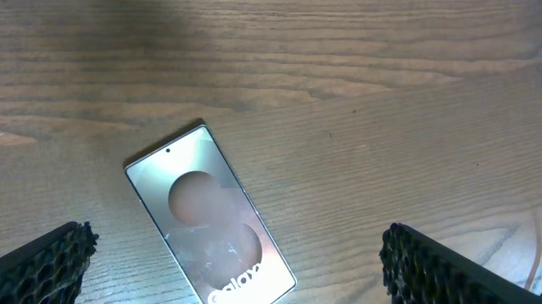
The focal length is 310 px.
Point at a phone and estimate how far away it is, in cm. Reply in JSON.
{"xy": [195, 200], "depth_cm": 25.6}
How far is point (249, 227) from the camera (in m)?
0.27
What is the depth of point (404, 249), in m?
0.09
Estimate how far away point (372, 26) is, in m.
0.34
